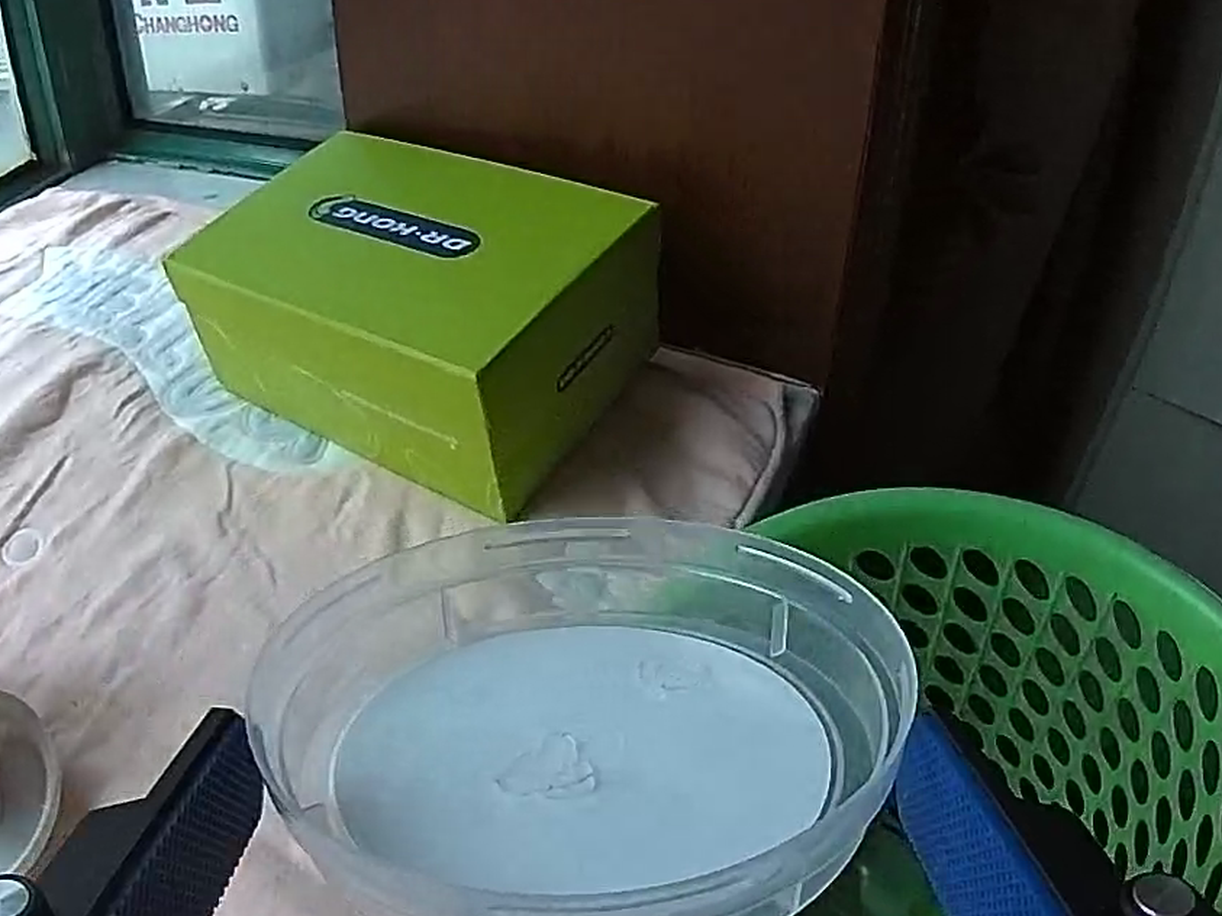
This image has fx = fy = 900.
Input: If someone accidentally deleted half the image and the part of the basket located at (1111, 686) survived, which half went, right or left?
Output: left
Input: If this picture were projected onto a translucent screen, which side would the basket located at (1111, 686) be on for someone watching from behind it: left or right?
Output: left
